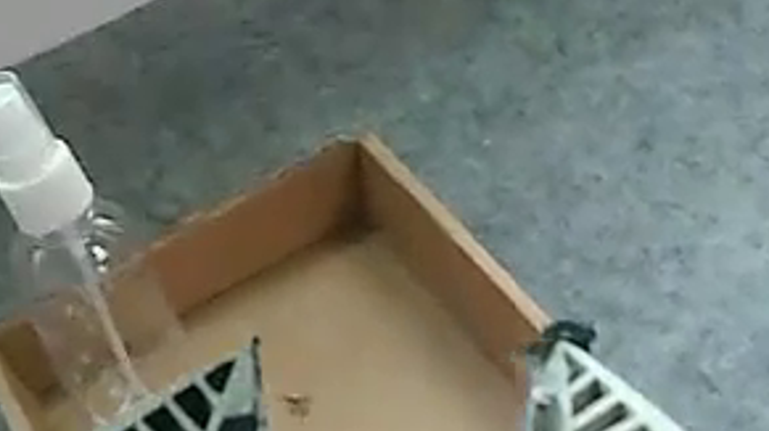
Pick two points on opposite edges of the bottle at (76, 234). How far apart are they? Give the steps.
True span ≈ 3.3 cm
Opposite edges: (15, 261), (122, 215)
Span in pixels = √((122 − 15)² + (261 − 215)²) = 116 px
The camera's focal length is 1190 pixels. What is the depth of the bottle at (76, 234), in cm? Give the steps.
Distance = focal length × true span / span in pixels = 1190 × 3.3 / 116 = 33.9 cm
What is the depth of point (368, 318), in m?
0.421
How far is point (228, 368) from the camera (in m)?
0.131
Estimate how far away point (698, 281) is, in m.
0.414
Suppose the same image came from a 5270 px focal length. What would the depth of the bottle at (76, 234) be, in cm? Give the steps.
Distance = focal length × true span / span in pixels = 5270 × 3.3 / 116 = 149.9 cm
